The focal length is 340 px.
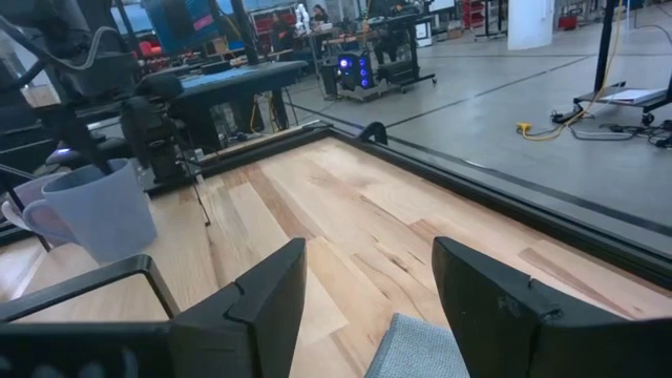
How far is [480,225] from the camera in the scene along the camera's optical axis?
40.3cm

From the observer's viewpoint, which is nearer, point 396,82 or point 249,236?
point 249,236

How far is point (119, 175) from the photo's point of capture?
1.225 ft

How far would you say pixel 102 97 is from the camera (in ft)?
1.202

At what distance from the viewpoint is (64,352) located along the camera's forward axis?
36 mm

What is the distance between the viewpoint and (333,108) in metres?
4.954

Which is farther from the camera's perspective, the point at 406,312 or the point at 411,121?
the point at 411,121

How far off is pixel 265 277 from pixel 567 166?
9.223 feet

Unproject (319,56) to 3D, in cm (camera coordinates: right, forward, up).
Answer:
(-25.7, 521.3, 205.8)

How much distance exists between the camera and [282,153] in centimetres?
77.5

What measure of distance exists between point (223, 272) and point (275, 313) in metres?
0.367

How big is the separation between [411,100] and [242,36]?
3509 millimetres

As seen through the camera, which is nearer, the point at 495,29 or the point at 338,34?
the point at 338,34

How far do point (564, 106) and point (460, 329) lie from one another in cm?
405.3

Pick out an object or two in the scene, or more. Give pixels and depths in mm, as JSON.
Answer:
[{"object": "folded grey cloth", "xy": [421, 352], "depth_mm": 247}]

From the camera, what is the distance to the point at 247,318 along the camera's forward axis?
2.39 inches

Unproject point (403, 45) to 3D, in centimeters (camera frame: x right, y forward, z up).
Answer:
(98.6, 498.1, 212.4)

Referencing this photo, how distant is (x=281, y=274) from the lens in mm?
80
